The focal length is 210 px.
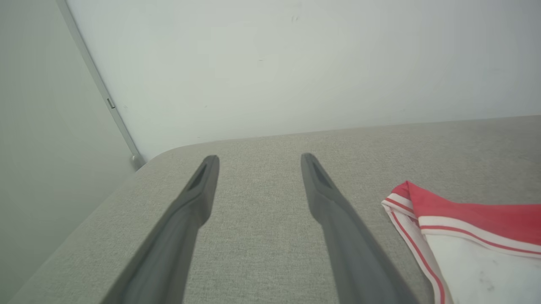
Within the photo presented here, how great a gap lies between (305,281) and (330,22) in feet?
1.945

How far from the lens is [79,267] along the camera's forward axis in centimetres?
25.3

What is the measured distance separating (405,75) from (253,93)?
0.448 metres

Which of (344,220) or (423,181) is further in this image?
(423,181)

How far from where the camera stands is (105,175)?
27.24 inches

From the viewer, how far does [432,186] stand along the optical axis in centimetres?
27.2

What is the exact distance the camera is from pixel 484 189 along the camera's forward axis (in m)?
0.252

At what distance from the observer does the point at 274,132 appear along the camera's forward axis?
28.09 inches

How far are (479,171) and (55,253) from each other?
0.626m

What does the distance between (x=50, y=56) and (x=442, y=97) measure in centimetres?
113.6

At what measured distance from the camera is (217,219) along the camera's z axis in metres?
0.281

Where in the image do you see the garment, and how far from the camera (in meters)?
[474, 237], 0.179 meters

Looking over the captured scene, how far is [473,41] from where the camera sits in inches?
20.48

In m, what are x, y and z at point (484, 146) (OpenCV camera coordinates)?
(0.362, 0.001, 0.332)

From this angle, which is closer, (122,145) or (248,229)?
(248,229)

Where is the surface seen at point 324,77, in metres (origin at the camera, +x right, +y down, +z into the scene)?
(0.162, -0.203, 0.611)

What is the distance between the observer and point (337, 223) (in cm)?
6.9

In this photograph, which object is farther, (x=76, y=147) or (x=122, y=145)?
(x=122, y=145)
